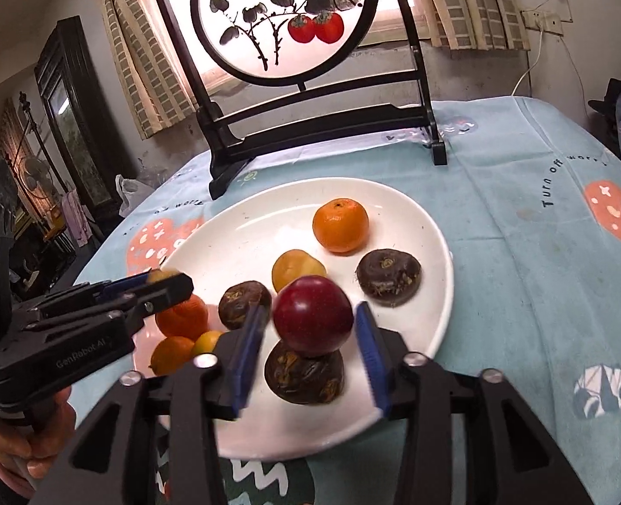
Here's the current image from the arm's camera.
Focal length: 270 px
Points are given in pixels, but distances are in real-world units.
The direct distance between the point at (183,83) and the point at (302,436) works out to 126.3 centimetres.
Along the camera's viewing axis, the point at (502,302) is 14.3 centimetres out.
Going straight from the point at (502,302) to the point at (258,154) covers 40.4 centimetres.
